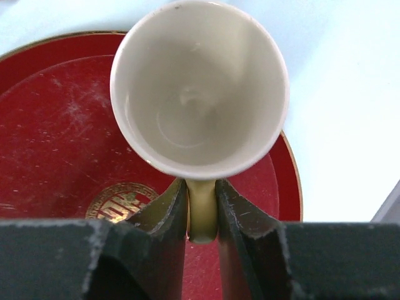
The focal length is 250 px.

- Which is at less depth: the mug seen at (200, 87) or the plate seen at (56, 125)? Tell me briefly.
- The mug.
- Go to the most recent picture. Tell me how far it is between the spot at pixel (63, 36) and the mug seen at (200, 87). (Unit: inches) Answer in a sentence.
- I get 4.1 inches.
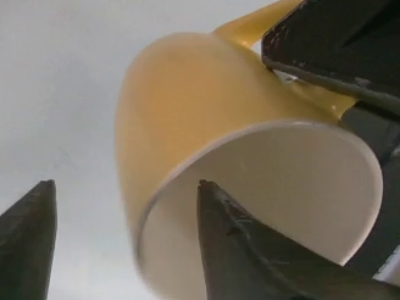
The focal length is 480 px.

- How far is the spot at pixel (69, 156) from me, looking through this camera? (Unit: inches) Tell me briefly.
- Somewhere near 15.0 inches.
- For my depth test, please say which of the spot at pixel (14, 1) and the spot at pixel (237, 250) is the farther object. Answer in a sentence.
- I think the spot at pixel (14, 1).
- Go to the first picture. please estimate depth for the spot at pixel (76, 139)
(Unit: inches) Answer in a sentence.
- Its depth is about 7.8 inches.
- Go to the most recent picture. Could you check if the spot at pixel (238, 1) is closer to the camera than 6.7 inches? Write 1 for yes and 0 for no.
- 0
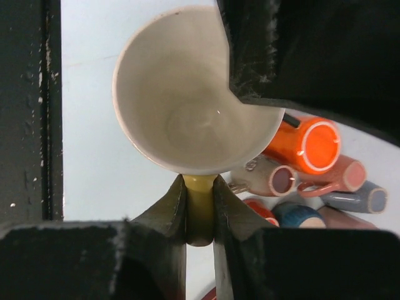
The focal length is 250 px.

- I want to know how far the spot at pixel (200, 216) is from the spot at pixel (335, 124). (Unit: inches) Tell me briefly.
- About 16.7 inches, straight-line.
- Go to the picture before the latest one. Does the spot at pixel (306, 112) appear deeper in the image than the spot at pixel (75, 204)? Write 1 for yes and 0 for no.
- 0
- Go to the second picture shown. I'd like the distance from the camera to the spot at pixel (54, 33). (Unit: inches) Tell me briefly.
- 13.8 inches from the camera.
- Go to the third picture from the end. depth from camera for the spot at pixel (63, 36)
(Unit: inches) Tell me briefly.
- Roughly 6.7 inches from the viewpoint.
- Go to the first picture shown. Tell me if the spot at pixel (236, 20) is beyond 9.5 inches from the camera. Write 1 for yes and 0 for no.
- 0
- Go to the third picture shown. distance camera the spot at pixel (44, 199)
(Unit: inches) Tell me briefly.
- Estimated at 11.9 inches.
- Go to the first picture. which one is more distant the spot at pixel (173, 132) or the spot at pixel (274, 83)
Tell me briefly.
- Looks like the spot at pixel (173, 132).
